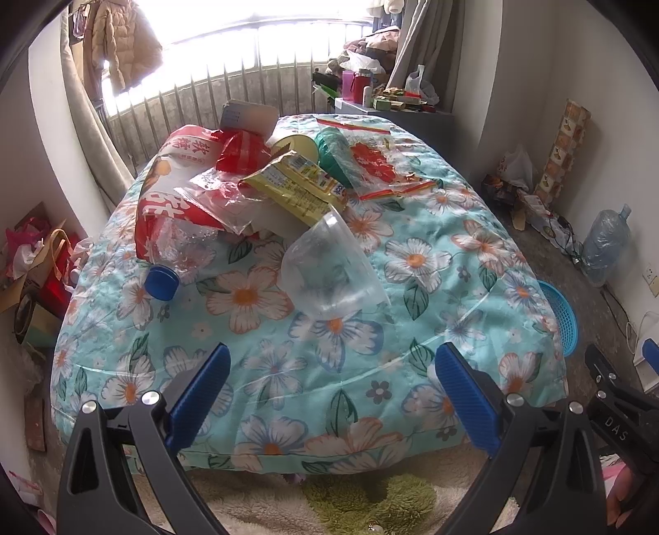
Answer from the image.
<question>The surface at (498,415) and the surface at (259,336): which one is nearer to the camera?</question>
<answer>the surface at (498,415)</answer>
<question>Is the surface at (269,83) farther from the camera than the surface at (309,187), or is it the other way around?</question>
<answer>the surface at (269,83)</answer>
<question>How much more distant from the viewpoint is the surface at (152,114) than the surface at (281,248)?</question>
<answer>1.207 m</answer>
<question>Distance of the surface at (361,154) from the lens?</question>
<answer>0.308 m</answer>
<question>How far does the surface at (152,114) sit from the surface at (269,83)?</question>
<answer>1.084 m</answer>
<question>How far off is the surface at (281,248) from the surface at (309,187)?</question>
<answer>0.067 m</answer>
